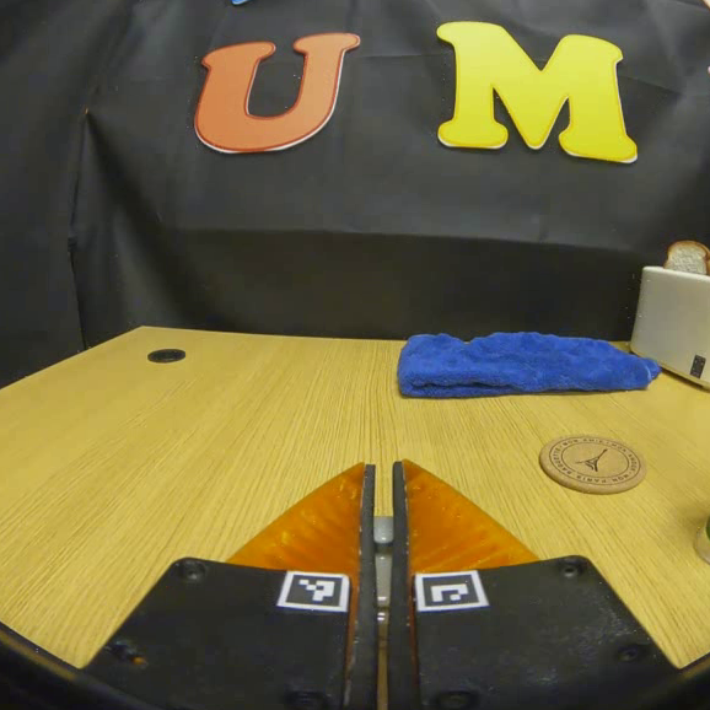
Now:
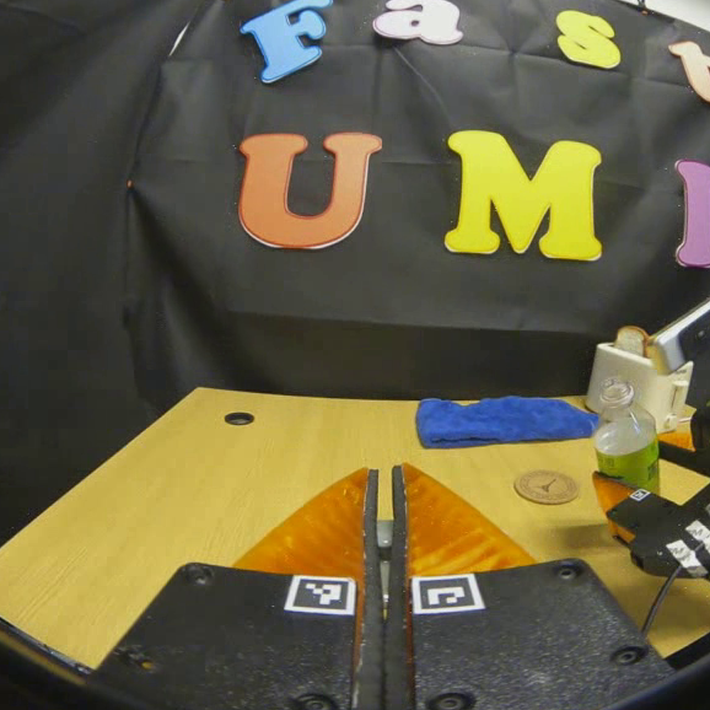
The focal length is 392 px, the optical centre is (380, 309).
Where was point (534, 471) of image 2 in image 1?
[572, 436]
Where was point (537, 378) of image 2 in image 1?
[566, 310]
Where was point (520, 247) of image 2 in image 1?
[535, 142]
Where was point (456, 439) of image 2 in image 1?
[451, 384]
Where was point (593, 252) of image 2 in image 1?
[628, 153]
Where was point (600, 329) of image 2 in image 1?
[644, 249]
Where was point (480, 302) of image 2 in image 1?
[487, 208]
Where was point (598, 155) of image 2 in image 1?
[619, 51]
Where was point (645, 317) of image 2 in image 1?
[701, 236]
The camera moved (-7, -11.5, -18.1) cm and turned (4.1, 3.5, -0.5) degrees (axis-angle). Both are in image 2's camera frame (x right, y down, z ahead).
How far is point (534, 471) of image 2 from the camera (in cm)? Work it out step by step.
Same point in image 1: (572, 436)
Lens distortion: too large to triangulate
Depth ≈ 47.3 cm
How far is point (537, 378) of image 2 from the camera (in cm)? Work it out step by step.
Same point in image 1: (566, 310)
Lens distortion: too large to triangulate
Depth ≈ 76.1 cm
